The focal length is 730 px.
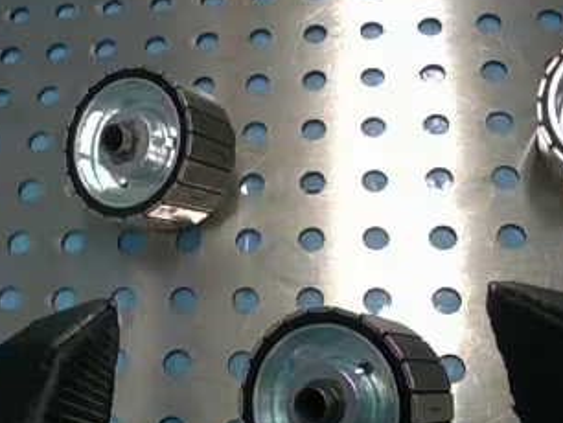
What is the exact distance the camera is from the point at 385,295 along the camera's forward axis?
0.167 metres

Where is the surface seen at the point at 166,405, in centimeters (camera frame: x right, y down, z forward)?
(-2.6, 4.4, 16.1)

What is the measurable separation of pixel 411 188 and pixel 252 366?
0.062m

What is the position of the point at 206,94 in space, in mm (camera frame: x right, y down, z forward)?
(-20, -32, 197)

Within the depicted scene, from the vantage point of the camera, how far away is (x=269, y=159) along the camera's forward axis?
0.186 metres

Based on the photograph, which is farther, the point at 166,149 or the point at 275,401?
the point at 166,149

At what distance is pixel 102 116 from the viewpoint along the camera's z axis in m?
0.173

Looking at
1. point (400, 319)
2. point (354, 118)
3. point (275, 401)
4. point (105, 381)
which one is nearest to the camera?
point (105, 381)

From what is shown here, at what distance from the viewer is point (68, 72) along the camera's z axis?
208 mm

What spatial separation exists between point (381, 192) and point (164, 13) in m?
0.087

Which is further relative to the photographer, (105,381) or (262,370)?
(262,370)

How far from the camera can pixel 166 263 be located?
177 mm

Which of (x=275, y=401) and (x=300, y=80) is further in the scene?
(x=300, y=80)

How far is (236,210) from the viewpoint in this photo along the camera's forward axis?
18.1cm

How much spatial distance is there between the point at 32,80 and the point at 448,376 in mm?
142

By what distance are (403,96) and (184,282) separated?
2.90 inches

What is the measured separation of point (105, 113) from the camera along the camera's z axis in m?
0.173

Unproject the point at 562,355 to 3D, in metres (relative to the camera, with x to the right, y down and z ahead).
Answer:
(0.033, 0.017, 0.088)

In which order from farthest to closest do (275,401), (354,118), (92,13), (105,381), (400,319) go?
(92,13) > (354,118) > (400,319) > (275,401) > (105,381)

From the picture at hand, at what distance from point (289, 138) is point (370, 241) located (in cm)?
3.5

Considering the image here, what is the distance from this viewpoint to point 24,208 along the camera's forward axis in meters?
0.189

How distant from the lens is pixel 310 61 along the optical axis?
19.8 centimetres

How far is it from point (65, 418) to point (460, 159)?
0.415 ft
